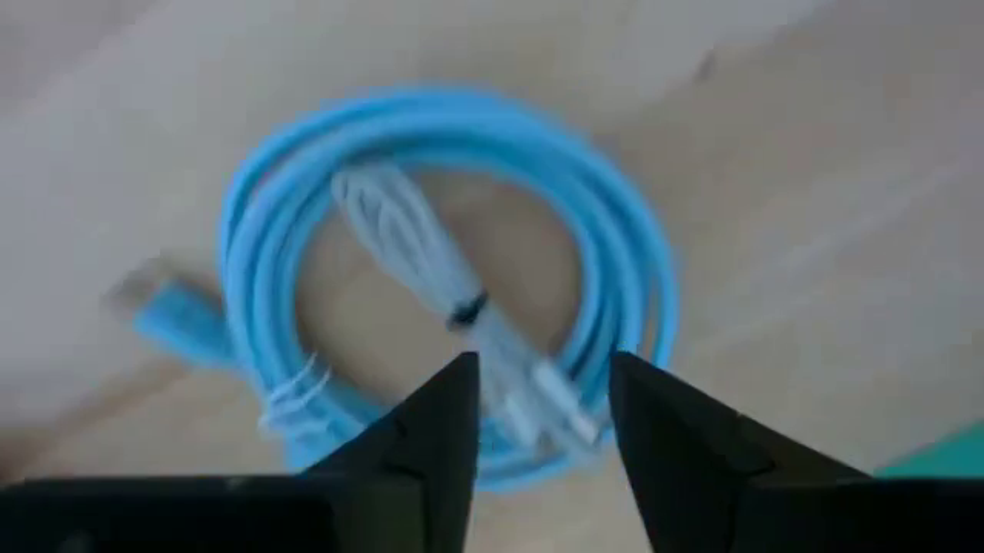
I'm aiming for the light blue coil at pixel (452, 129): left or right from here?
Left
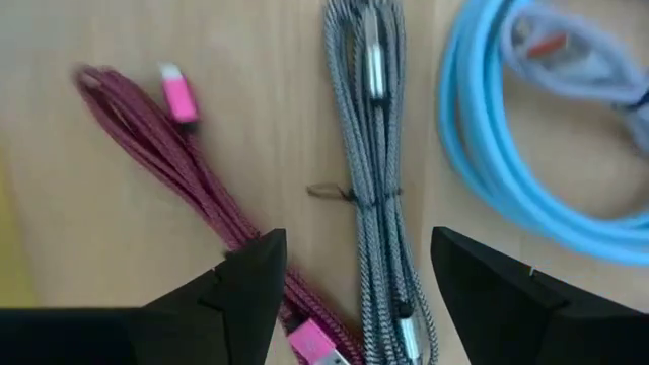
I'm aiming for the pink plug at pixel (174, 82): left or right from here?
Left
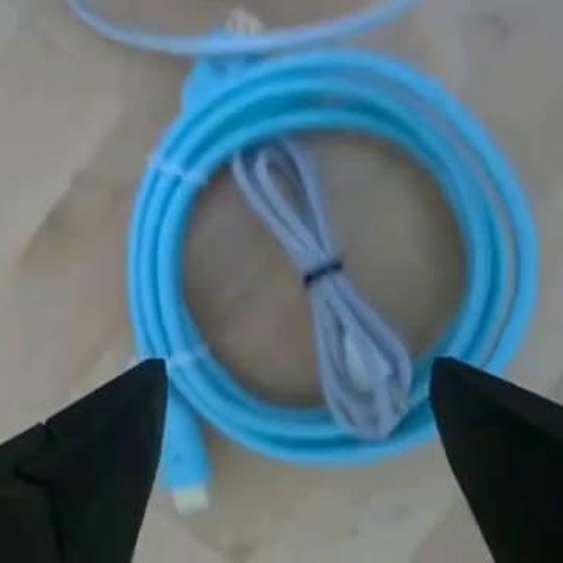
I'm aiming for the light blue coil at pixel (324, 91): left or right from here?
Right
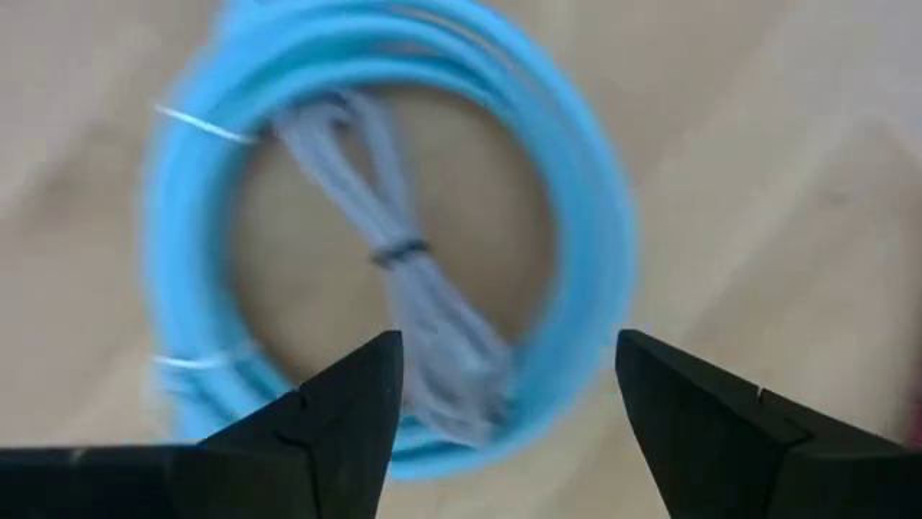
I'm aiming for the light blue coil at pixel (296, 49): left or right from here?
Left
